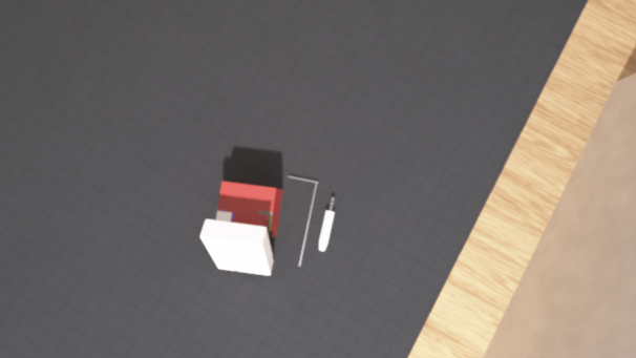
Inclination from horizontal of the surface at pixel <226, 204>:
0 degrees
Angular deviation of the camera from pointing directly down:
5 degrees
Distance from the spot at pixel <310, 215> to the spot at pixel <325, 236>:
0.026 metres
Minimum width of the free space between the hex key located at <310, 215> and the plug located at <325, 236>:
0.013 metres
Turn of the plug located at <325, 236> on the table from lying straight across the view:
77 degrees
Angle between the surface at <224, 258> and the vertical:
28 degrees
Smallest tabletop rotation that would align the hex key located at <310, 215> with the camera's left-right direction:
78 degrees
